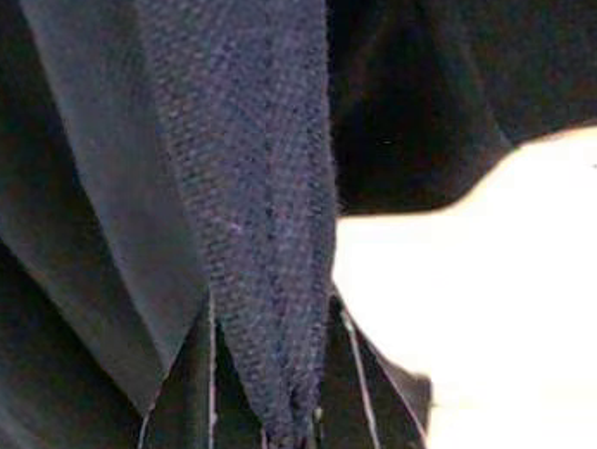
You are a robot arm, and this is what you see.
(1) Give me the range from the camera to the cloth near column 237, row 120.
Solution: The distance from the camera to the cloth near column 237, row 120 is 6.2 cm.
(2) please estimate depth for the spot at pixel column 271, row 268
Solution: From the viewpoint of this photo, the spot at pixel column 271, row 268 is 6.7 cm away.
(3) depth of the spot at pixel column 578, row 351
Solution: Looking through the camera, the spot at pixel column 578, row 351 is about 95.0 cm away.
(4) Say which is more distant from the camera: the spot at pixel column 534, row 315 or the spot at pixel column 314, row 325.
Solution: For the spot at pixel column 534, row 315 versus the spot at pixel column 314, row 325, the deeper object is the spot at pixel column 534, row 315.
